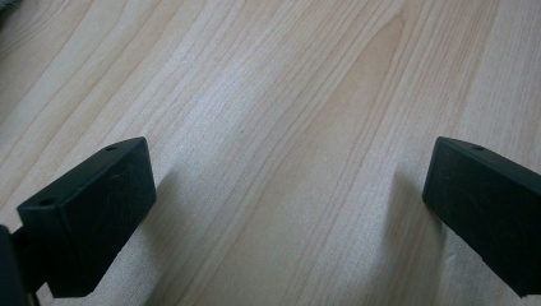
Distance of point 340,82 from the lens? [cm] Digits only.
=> 11.4
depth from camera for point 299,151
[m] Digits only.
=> 0.103
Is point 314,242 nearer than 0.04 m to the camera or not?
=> no
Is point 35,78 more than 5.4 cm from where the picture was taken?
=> yes
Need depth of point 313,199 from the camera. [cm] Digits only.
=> 9.6
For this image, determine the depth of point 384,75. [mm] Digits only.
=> 116
